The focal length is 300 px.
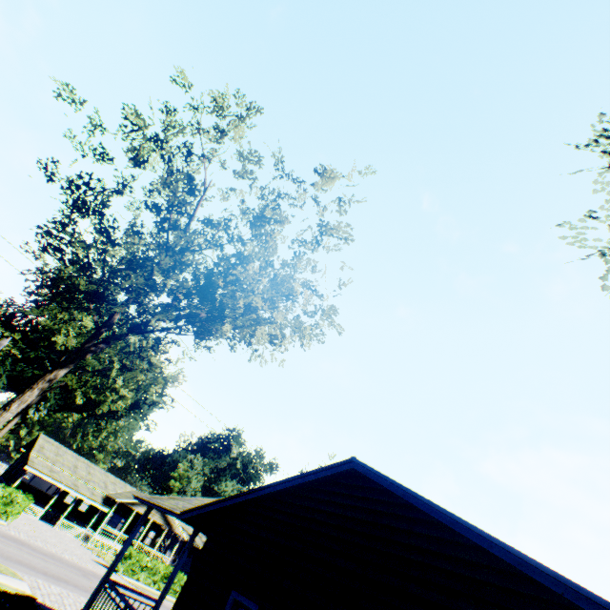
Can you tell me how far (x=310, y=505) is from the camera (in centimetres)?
785

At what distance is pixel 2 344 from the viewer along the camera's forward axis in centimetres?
3553

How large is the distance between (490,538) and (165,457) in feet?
288

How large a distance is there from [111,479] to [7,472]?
11935 millimetres

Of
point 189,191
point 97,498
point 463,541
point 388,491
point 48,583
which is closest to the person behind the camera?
point 463,541

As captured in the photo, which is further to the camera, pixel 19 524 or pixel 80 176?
pixel 19 524

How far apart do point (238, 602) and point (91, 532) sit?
37164 mm

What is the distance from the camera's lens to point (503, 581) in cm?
473

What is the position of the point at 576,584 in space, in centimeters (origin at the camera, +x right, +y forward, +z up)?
(345, 388, -356)

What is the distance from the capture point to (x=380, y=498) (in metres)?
6.84

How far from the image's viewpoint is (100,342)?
1309cm

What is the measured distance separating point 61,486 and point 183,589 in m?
36.1

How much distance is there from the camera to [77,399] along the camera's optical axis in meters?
29.4

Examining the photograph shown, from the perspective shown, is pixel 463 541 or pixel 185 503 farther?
pixel 185 503

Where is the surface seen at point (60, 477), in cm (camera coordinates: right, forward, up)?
(-2770, 3456, -1950)

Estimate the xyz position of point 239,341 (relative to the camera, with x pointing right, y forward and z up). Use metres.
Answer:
(-4.14, 19.34, -2.33)

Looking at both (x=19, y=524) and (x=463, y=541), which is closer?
(x=463, y=541)

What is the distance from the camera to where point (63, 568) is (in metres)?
19.7

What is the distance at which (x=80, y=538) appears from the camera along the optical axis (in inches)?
1325

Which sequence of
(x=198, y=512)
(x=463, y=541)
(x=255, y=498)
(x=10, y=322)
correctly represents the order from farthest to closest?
(x=10, y=322), (x=198, y=512), (x=255, y=498), (x=463, y=541)

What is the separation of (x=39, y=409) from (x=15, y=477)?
3392 cm

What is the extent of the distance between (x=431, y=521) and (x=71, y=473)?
46729mm

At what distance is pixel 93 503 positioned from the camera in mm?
34812
